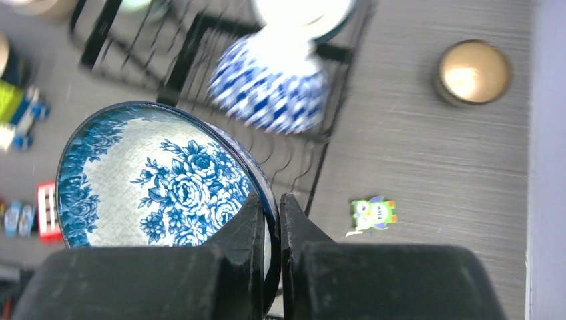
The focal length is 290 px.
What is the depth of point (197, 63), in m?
0.555
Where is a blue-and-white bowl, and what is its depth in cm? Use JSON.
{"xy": [267, 88], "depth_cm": 23.4}
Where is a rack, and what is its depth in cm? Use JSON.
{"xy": [156, 57], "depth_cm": 56.1}
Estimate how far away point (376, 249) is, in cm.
3.4
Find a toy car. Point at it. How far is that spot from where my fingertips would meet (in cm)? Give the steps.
Where the fingertips would meet: at (273, 198), depth: about 14.9 cm
Toy car: at (24, 108), depth: about 51.4 cm
Ahead = object depth - fingertip depth = 51.4 - 14.9 = 36.5 cm
Right of the fingertips: about -45.7 cm
Down from the fingertips: about -11.8 cm
Total distance = sqrt(ahead^2 + right^2 + down^2) = sqrt(36.5^2 + (-45.7)^2 + (-11.8)^2) = 59.7 cm
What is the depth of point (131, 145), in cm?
15.0
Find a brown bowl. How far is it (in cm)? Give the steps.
Position in the image: (472, 77)
Edge pixels: (434, 76), (510, 68)
Size in pixels = sqrt((510 - 434)^2 + (76 - 68)^2) = 76 px
Real size: about 12.0 cm
Depth = focal length * real size / size in pixels = 290 * 12.0 / 76 = 45.8 cm
